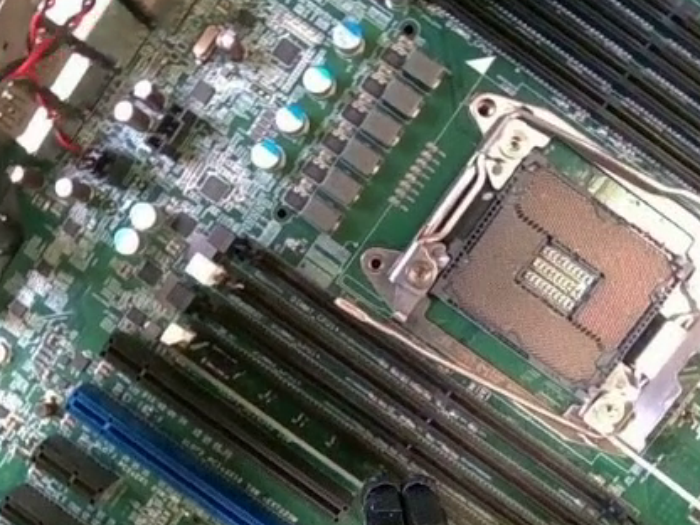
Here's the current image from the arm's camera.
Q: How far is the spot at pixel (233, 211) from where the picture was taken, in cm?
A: About 20.5 cm from the camera.
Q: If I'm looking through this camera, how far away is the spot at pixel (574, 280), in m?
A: Roughly 0.198 m from the viewpoint.
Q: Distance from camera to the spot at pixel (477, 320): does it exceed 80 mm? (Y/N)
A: Y
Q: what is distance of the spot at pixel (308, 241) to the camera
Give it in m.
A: It's roughly 0.203 m from the lens.
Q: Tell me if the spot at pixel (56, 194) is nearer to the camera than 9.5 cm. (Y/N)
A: N
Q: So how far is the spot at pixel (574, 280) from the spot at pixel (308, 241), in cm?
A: Looks like 8.1 cm.
